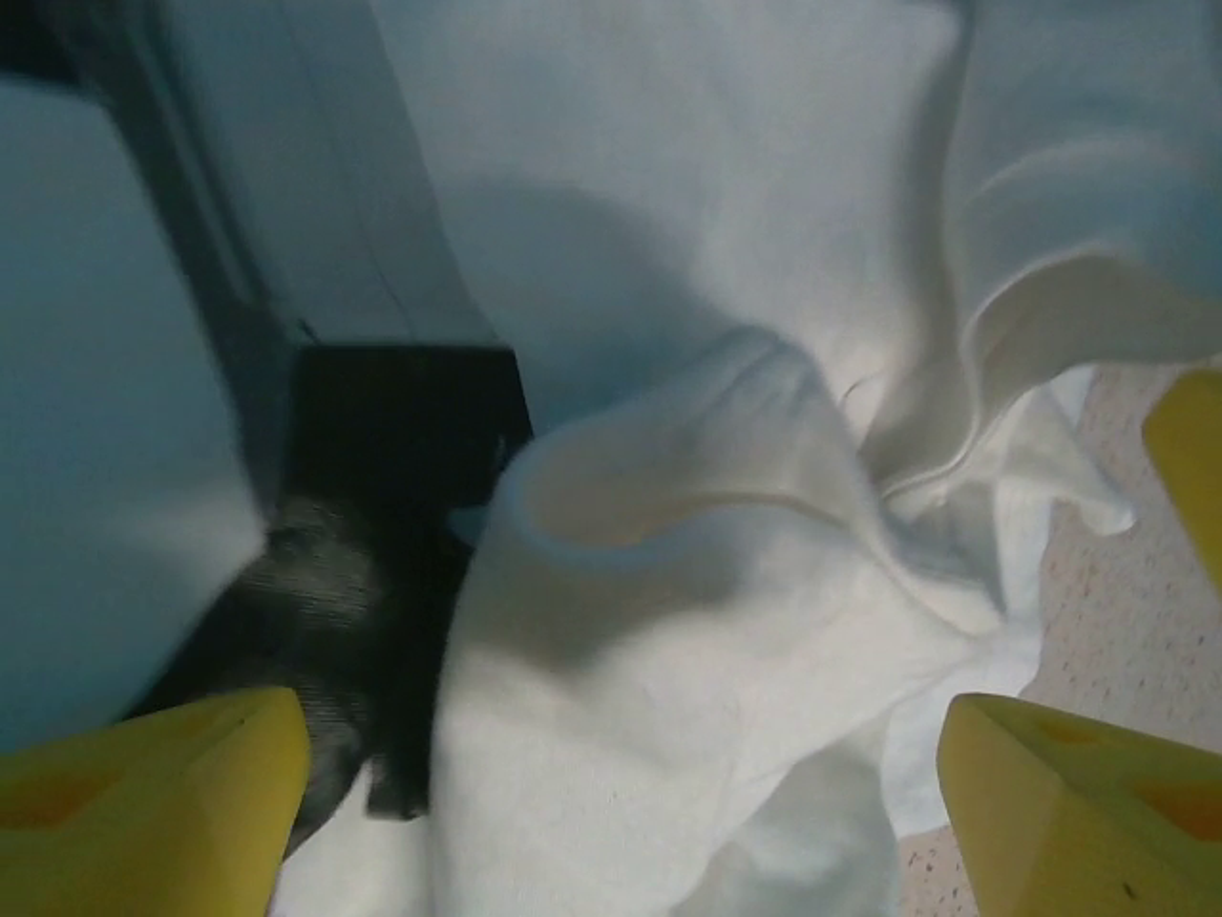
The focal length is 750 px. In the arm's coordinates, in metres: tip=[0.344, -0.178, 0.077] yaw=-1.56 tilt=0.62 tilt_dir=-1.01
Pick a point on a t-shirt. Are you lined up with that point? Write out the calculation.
T-shirt: at (726, 572)
Spot straight below the gripper: (559, 677)
Gap right in the picture ~ 0.023 m
Gap up in the picture ~ 0.015 m
Picture right, in the arm's axes = (cos(yaw), sin(yaw)) = (cos(-1.56), sin(-1.56)) = (0.011, -1.000)
Picture up, in the arm's axes = (-sin(yaw), cos(yaw)) = (1.000, 0.011)
Move = gap right * picture right + gap up * picture up = 0.023 * (0.011, -1.000) + 0.015 * (1.000, 0.011) = (0.015, -0.023) m
Goal = tip + move = (0.344, -0.178) + (0.015, -0.023) = (0.359, -0.201) m
Length of the move = sqrt(0.015**2 + (-0.023)**2) = 0.027 m
Lined up (within 0.02 m)? 0.027 >= 0.02, so no
